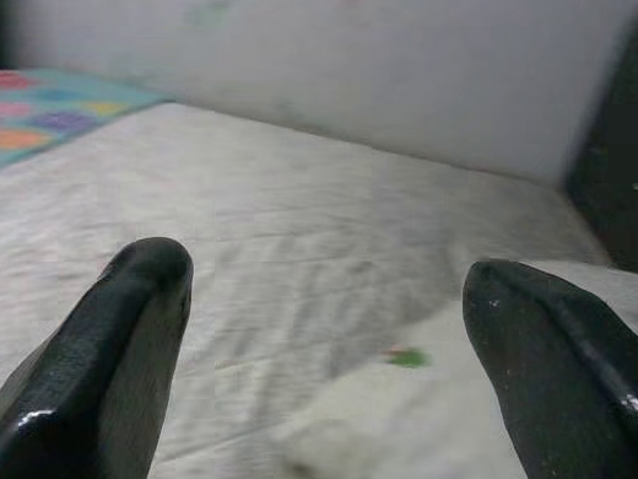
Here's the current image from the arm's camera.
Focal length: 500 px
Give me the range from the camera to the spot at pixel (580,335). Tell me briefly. It's roughly 70 mm from the lens.
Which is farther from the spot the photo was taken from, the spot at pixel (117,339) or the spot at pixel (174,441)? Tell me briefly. The spot at pixel (174,441).
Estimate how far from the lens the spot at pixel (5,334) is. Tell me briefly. I'd say 561 mm.
